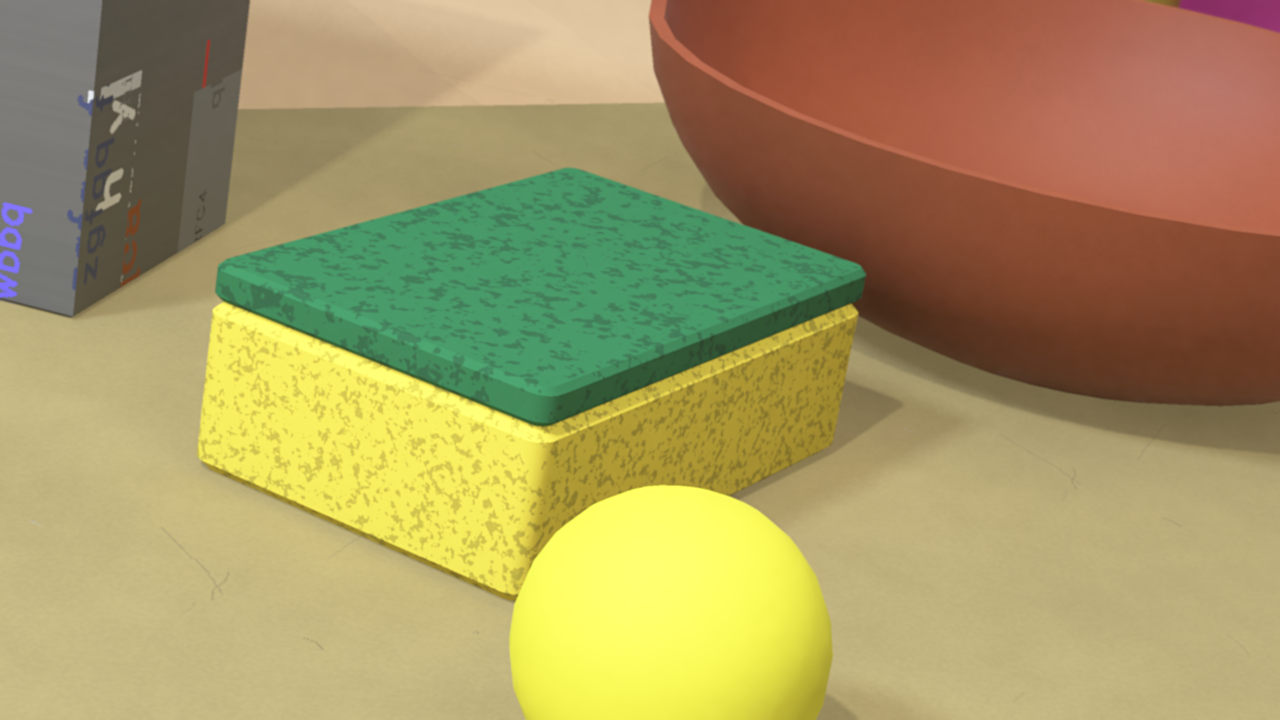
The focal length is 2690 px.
> How much distance separates the camera from the sponge at (520, 365)? Roughly is fine.
around 377 mm
> Straight-line distance, the sponge at (520, 365) to pixel (871, 37)? Roughly is fine.
around 244 mm
> Depth to pixel (175, 116), please. Roughly is fine.
around 480 mm
> Guess how far pixel (370, 382) is from the lens. Roughly is fine.
around 385 mm
